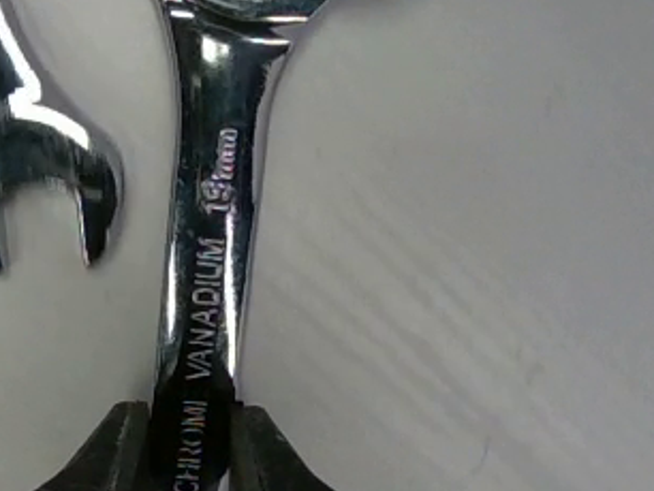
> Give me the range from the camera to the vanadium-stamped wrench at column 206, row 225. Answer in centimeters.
The camera is 13.4 cm from the vanadium-stamped wrench at column 206, row 225.
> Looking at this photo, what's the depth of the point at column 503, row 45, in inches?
About 5.8 in from the camera.
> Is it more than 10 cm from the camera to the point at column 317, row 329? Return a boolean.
True
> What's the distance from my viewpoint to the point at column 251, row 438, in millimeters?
119 mm or so.
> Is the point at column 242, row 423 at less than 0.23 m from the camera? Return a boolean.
True
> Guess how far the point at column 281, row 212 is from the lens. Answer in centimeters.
About 14.3 cm from the camera.
